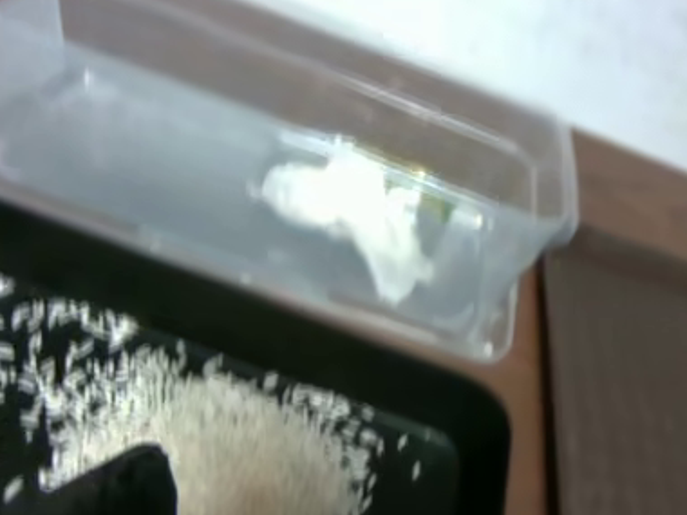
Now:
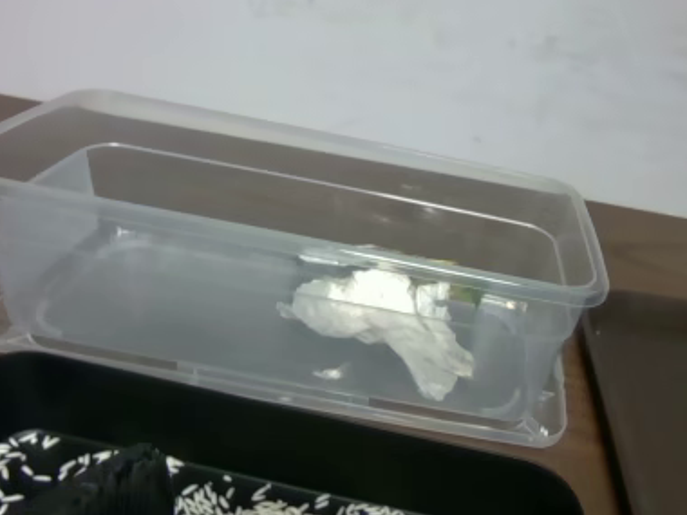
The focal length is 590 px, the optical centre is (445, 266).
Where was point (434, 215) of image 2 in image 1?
[419, 118]
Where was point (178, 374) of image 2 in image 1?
[139, 241]
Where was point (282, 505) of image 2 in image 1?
[232, 377]
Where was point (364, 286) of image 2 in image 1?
[337, 179]
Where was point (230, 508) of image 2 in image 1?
[181, 374]
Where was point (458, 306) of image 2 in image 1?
[427, 214]
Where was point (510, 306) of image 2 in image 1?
[478, 222]
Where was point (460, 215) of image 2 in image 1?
[444, 123]
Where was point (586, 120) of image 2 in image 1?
[587, 44]
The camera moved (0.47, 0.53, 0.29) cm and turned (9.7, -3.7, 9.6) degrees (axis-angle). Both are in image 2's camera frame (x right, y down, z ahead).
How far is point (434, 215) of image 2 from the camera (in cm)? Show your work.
In image 1: (419, 118)
Lens distortion: small
With the camera's turn undone = (419, 118) rotated by (-9.7, 3.7, -9.6) degrees = (442, 224)
Disparity in y = 224 - 215 = 9 px, too small to triangulate
Depth by eye ~ 38.9 cm
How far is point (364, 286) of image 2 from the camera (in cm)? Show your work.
In image 1: (337, 179)
Lens distortion: small
With the camera's turn undone = (337, 179) rotated by (-9.7, 3.7, -9.6) degrees = (372, 295)
Disparity in y = 295 - 286 = 9 px, too small to triangulate
Depth by eye ~ 27.9 cm
